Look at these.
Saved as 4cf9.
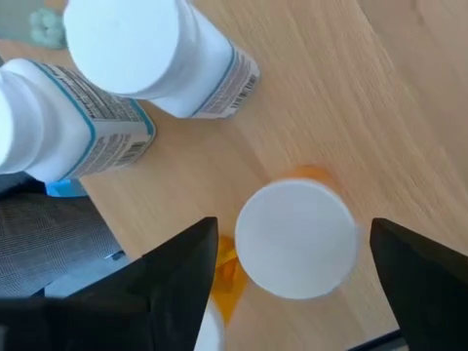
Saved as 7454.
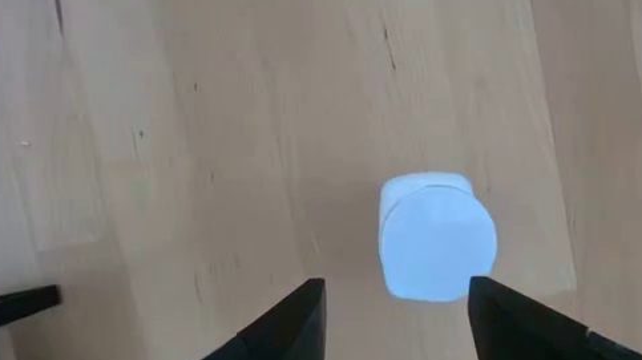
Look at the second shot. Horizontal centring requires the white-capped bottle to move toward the left.
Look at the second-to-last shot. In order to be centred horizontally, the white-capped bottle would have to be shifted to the right.
